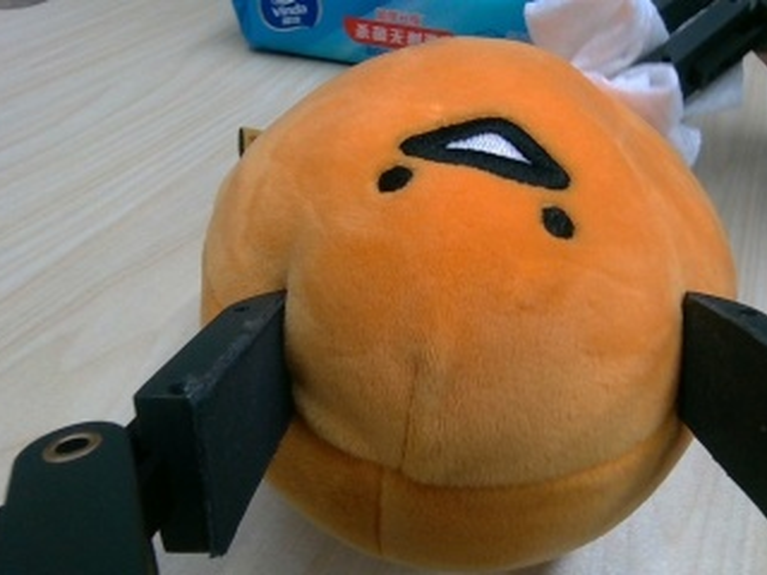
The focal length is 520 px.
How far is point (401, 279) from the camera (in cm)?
7.6
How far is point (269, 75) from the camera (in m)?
0.294
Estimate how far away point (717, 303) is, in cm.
8.5
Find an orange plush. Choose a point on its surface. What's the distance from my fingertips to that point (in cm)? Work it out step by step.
Where the fingertips would meet: at (461, 265), depth ≈ 10.8 cm
Orange plush: at (470, 216), depth ≈ 7.9 cm
Ahead = object depth - fingertip depth = 7.9 - 10.8 = -2.9 cm
Right of the fingertips ≈ 0.0 cm
Down from the fingertips ≈ -0.6 cm
Distance = √(ahead² + right² + down²) = √((-2.9)² + 0.0² + (-0.6)²) = 3.0 cm
